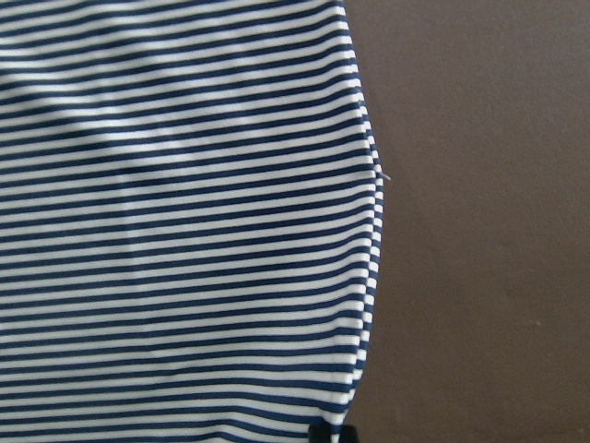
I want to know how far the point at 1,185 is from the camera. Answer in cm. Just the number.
19.6
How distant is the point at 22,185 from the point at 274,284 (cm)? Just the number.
12.4
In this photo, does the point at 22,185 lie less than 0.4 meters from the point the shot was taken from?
yes
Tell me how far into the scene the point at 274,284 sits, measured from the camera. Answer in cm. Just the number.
19.1
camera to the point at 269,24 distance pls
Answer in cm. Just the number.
18.9
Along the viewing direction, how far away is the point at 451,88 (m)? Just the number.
0.187
